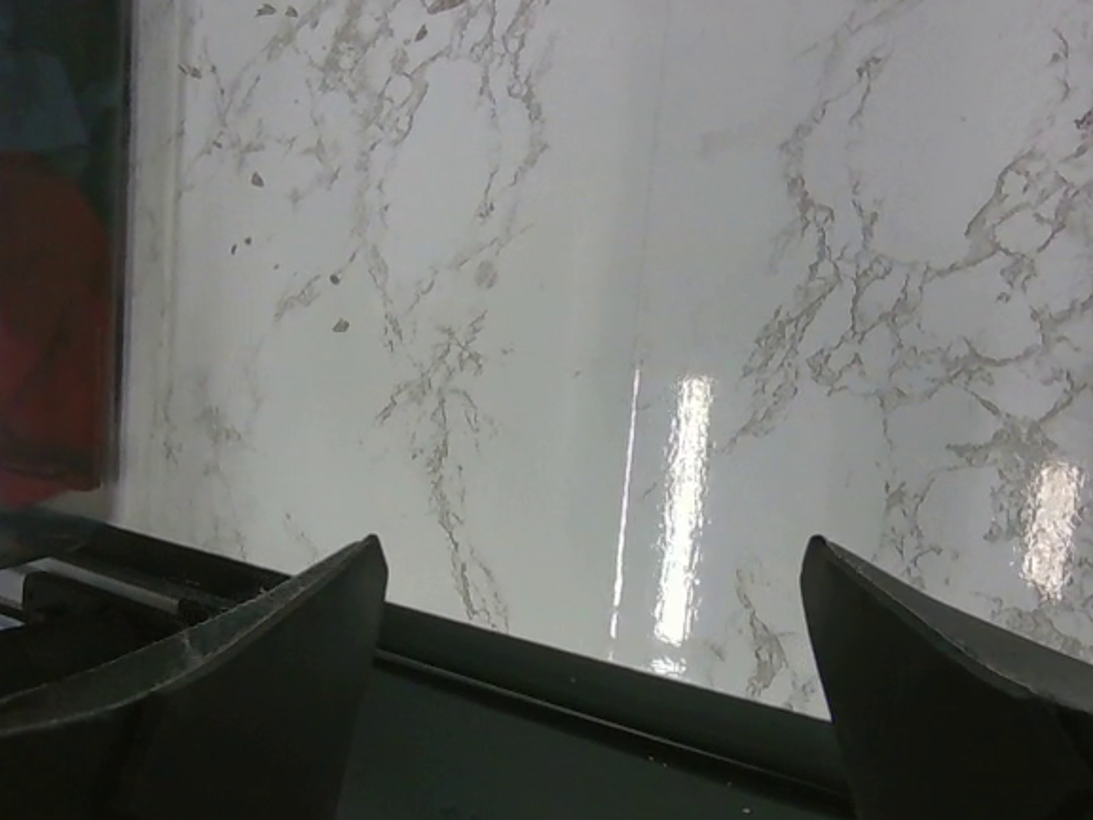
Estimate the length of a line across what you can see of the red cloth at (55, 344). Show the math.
Real size ~ 18.8 cm
Opposite edges: (55, 171), (55, 494)
Size in pixels = 494 - 171 = 323 px
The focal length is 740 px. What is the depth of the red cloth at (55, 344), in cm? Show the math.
Depth = focal length * real size / size in pixels = 740 * 18.8 / 323 = 43.1 cm
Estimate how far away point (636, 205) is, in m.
0.32
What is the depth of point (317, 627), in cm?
11.5
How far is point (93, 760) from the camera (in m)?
0.07
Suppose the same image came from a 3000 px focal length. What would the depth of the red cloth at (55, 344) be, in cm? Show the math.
Depth = focal length * real size / size in pixels = 3000 * 18.8 / 323 = 174.6 cm
